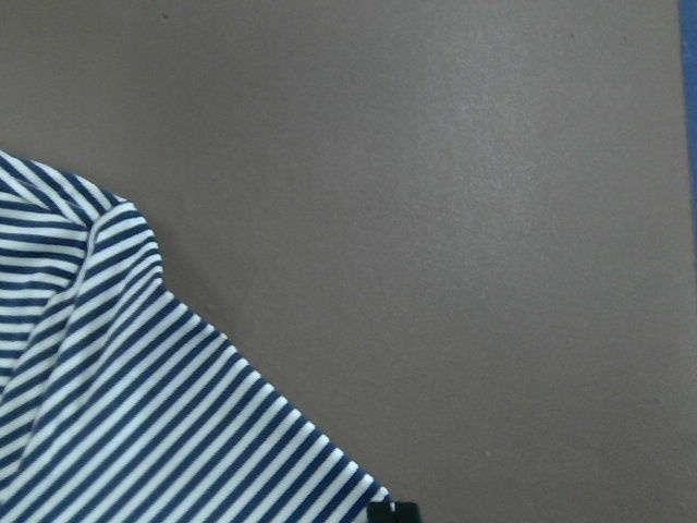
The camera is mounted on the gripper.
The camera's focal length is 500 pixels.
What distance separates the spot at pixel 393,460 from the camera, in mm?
Along the camera's viewing axis, the spot at pixel 393,460 is 164mm out.
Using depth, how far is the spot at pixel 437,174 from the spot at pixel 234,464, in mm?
Straight-line distance, the spot at pixel 437,174 to the spot at pixel 234,464: 123mm.
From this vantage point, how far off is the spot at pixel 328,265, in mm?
The range from the camera to the spot at pixel 328,265 is 181mm.
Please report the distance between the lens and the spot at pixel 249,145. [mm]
The camera is separated from the spot at pixel 249,145 by 194mm.
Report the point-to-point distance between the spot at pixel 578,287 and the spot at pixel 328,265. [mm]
In the real scene, the spot at pixel 578,287 and the spot at pixel 328,265 are separated by 88mm, point to point.
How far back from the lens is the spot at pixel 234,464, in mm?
In camera coordinates, the spot at pixel 234,464 has a depth of 161mm.
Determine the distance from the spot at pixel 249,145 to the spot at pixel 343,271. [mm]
The spot at pixel 343,271 lies at a distance from the spot at pixel 249,145 of about 62mm.
